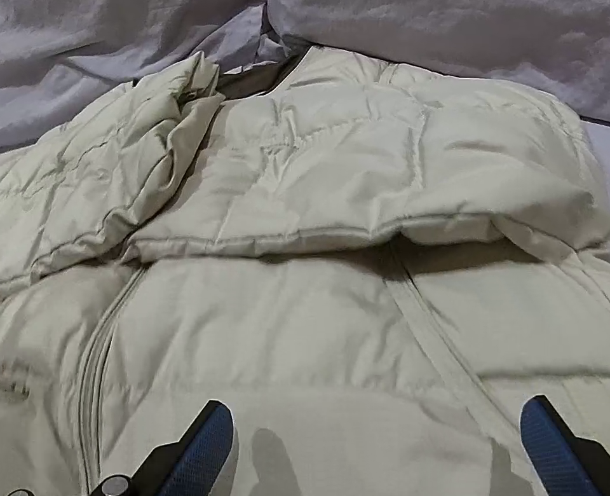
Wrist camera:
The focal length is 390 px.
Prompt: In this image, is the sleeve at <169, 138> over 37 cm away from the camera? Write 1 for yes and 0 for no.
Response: 0

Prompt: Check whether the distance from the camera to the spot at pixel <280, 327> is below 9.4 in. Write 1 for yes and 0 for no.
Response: 1

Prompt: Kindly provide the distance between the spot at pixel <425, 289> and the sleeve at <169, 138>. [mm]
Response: 163 mm

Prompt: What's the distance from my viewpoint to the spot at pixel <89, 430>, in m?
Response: 0.135 m

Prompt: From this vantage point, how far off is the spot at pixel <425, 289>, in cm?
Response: 16.1 cm

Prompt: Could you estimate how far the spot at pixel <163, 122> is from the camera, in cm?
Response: 21.8 cm

